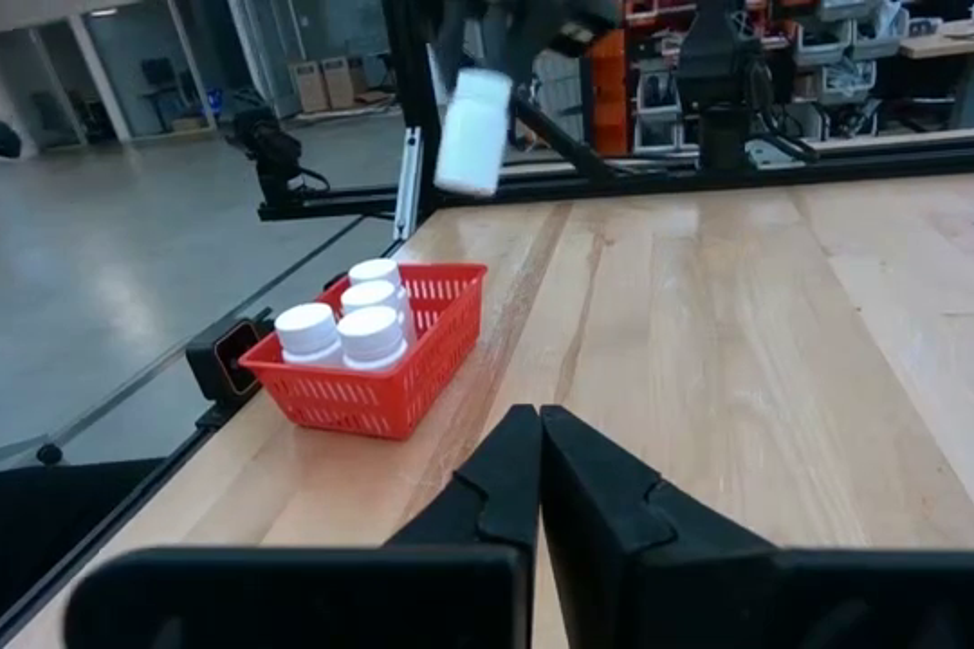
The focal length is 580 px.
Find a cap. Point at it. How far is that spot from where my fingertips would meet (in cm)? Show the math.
Where the fingertips would meet: pixel (532, 426), depth ≈ 10.9 cm
Cap: pixel (303, 325), depth ≈ 34.7 cm
Forward = object depth − fingertip depth = 34.7 − 10.9 = 23.8 cm
Right of the fingertips ≈ -11.3 cm
Down from the fingertips ≈ -2.0 cm
Distance = √(forward² + right² + down²) = √(23.8² + (-11.3)² + (-2.0)²) = 26.4 cm
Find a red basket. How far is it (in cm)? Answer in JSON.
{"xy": [372, 404], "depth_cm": 34.1}
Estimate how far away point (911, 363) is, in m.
0.344
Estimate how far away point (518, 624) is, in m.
0.036
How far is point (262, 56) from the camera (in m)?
4.940
